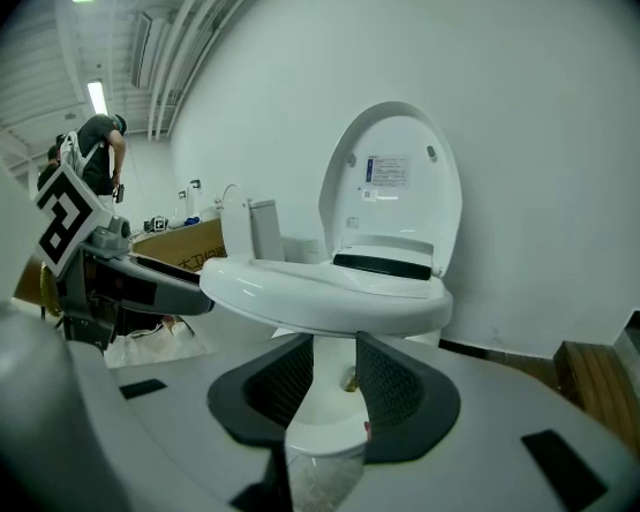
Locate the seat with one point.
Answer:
[323, 295]

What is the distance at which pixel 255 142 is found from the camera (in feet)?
3.290

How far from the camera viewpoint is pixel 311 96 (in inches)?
25.31

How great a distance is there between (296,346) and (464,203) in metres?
0.625

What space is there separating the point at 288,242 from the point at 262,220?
0.343 m

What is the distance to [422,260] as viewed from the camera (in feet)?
1.474

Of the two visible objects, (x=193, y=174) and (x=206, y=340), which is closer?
(x=206, y=340)

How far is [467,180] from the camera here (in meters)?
0.408

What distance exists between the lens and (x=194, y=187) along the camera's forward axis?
2129 millimetres

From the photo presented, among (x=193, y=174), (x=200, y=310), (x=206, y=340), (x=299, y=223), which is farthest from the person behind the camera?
(x=193, y=174)

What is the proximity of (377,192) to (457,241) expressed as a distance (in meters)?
0.325

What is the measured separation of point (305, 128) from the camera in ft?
2.397

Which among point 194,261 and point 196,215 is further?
point 196,215

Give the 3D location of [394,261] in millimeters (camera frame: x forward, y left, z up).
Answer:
(465, -211, -16)

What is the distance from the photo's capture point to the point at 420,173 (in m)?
0.434

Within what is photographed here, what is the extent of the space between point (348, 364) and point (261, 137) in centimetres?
128.8

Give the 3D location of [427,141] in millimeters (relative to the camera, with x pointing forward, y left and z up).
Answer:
(402, -317, 342)

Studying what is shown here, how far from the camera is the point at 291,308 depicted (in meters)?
0.110
